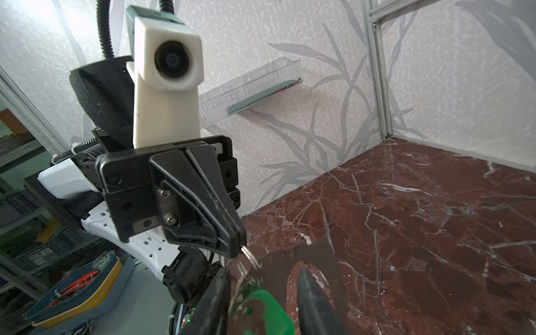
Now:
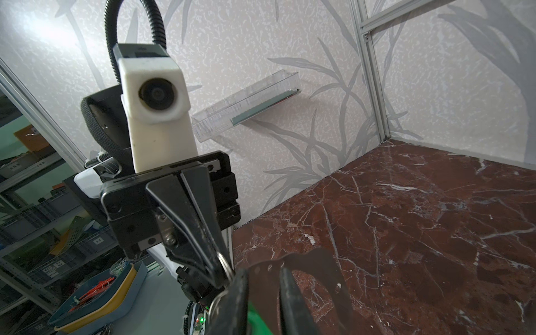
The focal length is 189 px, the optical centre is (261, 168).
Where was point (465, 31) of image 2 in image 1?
[486, 21]
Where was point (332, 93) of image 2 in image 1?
[334, 85]
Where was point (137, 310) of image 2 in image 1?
[121, 306]
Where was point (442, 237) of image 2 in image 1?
[447, 244]
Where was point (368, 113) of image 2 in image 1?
[371, 108]
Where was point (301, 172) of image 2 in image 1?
[298, 167]
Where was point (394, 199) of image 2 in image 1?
[396, 201]
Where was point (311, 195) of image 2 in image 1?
[308, 192]
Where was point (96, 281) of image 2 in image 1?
[80, 274]
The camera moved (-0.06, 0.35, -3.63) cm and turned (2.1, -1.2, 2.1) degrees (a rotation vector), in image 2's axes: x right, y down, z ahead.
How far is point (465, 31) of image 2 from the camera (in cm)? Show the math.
Same point in image 1: (486, 21)
Lens distortion: small, but non-square pixels can throw off triangulation
Estimated depth ≈ 43.3 cm
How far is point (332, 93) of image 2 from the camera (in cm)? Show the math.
Same point in image 1: (334, 85)
Lens distortion: small
Without the rotation = (334, 85) rotated by (-2.1, 1.2, -2.1) degrees = (334, 90)
Disparity in y = 90 - 93 = -3 px, too small to triangulate
Estimated depth ≈ 71.9 cm
